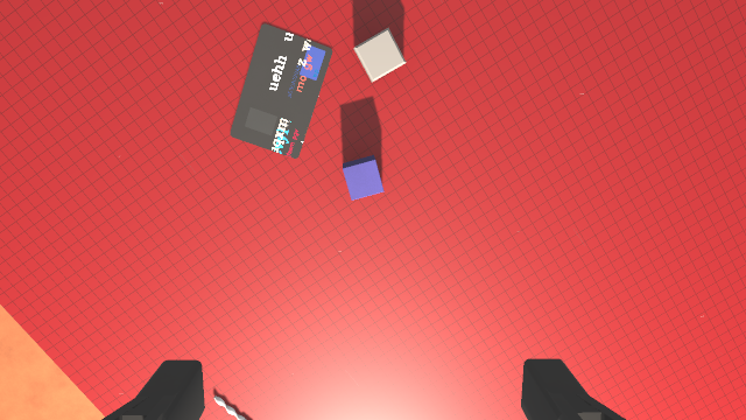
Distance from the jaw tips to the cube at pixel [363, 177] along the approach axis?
Approx. 25.7 cm
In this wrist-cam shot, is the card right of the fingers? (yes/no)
No
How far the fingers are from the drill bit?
Approx. 35.8 cm
